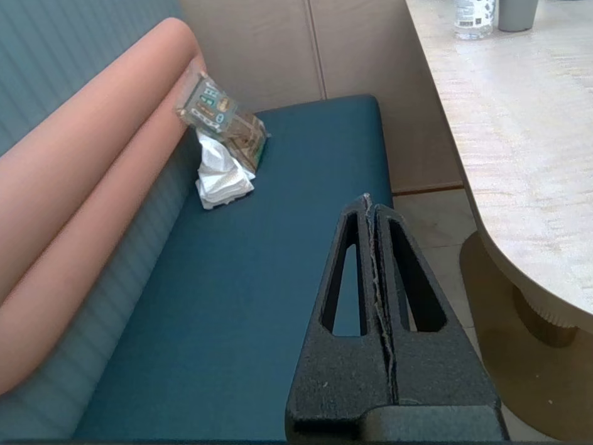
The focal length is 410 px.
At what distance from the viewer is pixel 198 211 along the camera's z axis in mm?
1024

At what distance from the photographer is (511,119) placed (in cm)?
49.8

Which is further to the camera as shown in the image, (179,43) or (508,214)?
(179,43)

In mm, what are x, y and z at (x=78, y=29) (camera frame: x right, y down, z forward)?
(-385, -344, 759)

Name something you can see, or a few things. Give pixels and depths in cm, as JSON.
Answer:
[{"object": "blue bench seat", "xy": [229, 293], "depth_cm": 78.8}]

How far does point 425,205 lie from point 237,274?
941 mm

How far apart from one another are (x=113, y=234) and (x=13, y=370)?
253 millimetres

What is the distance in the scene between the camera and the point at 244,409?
604 mm

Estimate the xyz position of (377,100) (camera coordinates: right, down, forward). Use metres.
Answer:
(0.279, -0.415, 1.377)

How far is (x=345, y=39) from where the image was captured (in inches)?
49.42

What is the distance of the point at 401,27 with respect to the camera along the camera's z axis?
121.7cm

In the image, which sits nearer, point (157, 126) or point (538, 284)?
point (538, 284)

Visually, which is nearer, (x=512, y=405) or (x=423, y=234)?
(x=512, y=405)

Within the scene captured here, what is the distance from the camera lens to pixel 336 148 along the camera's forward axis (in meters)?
1.099

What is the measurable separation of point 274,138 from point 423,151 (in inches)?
23.57

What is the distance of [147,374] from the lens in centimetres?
69.7

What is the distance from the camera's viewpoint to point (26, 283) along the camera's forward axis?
0.561 meters

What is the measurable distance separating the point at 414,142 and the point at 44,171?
3.894 feet
